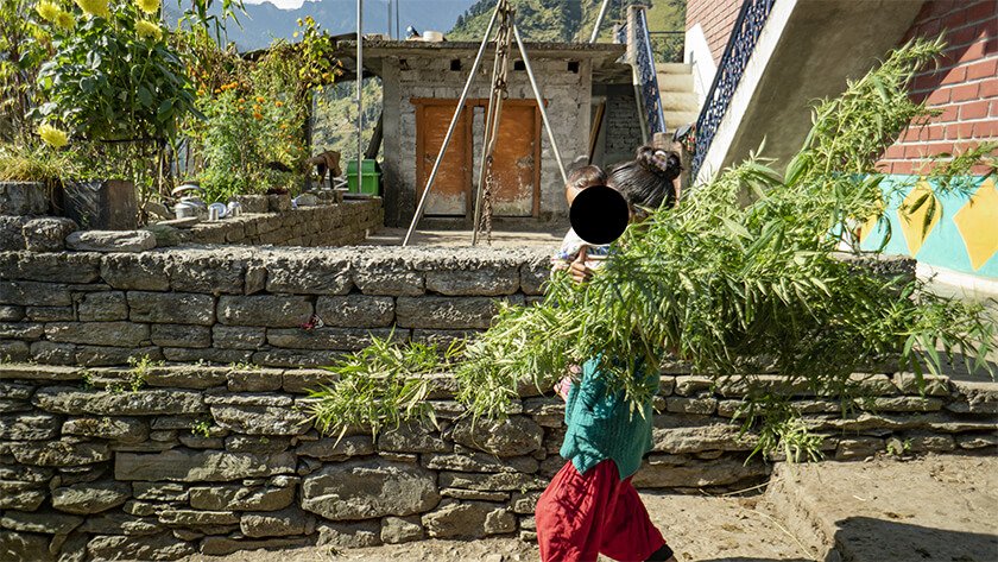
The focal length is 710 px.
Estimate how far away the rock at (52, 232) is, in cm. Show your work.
Edges: (21, 229), (76, 229)
Actual size ≈ 27.9 cm
Size in pixels = 76 - 21 = 55 px
Depth = focal length · actual size / size in pixels = 710 · 27.9 / 55 = 360.2 cm
